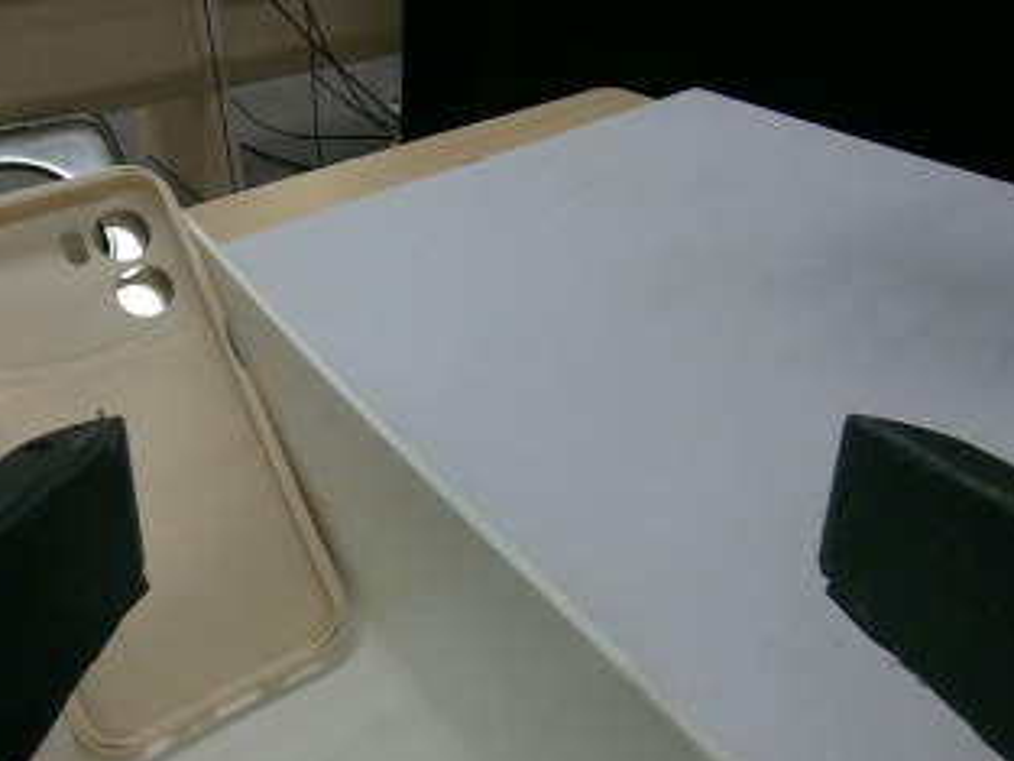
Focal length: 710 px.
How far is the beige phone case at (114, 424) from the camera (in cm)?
21.8
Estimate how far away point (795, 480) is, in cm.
28.4
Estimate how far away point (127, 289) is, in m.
0.230
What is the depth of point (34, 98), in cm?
141.2
